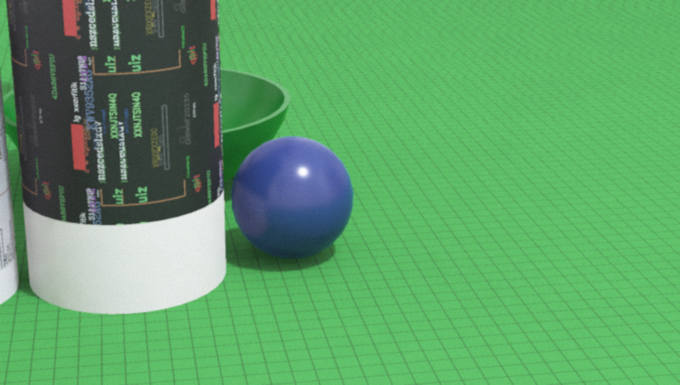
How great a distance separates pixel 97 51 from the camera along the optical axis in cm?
50.0

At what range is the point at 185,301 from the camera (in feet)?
1.800

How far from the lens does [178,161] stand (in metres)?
0.527

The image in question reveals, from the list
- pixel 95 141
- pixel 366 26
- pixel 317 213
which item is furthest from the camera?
pixel 366 26

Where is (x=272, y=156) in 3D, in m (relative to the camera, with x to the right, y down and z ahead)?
(-0.030, -0.016, 0.572)

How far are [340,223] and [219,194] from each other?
0.059 metres

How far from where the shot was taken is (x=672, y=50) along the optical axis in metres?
1.005

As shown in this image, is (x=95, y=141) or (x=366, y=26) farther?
(x=366, y=26)

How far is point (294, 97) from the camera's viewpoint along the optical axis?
2.843 ft

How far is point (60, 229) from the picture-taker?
531 millimetres

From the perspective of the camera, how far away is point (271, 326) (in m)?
0.527

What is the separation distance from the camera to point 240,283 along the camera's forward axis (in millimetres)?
569

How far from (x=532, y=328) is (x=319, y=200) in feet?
0.362

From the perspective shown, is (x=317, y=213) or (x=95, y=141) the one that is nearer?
(x=95, y=141)

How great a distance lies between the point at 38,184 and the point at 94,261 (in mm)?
39

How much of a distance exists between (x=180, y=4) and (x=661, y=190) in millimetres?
308

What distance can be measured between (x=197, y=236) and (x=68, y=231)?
5.4 centimetres

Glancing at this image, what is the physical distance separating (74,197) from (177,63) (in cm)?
7.0

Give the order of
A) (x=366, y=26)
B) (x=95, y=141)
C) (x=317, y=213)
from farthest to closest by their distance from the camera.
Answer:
(x=366, y=26)
(x=317, y=213)
(x=95, y=141)

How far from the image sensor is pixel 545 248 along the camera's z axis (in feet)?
2.001

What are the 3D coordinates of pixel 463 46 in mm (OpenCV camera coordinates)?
(98, -116, 1013)

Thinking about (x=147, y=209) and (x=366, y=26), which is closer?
(x=147, y=209)

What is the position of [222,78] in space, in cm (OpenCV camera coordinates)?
(-6.9, -6.7, 74.7)
